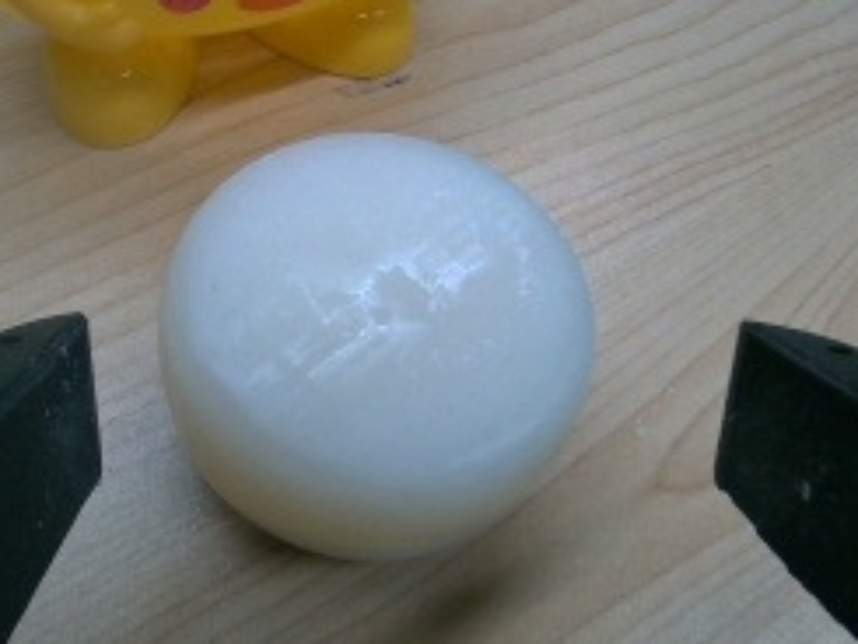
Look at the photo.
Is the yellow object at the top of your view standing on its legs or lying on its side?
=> Standing on its legs.
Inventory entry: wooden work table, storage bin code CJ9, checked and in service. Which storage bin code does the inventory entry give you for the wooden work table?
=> The storage bin code for the wooden work table is CJ9.
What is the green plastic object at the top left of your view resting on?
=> It's yellow, and it's on a wooden surface.
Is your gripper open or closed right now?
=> My gripper is open, with its two jaws apart.
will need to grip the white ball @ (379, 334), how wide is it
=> About 6.2 cm.
